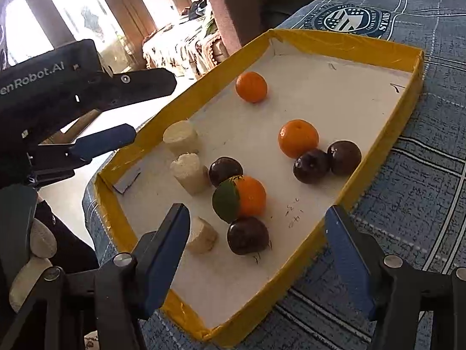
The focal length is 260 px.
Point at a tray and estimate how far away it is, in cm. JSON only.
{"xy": [355, 87], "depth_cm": 27.3}
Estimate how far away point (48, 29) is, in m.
1.94
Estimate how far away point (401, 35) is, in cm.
31.8
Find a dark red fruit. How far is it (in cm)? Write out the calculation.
Location: (343, 154)
Edges: (344, 140), (344, 175)
Size in the image = 175 − 140 = 35 px
Real size ≈ 2.7 cm
Distance = focal length × real size / size in the image = 260 × 2.7 / 35 = 20.1 cm
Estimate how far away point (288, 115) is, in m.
0.28
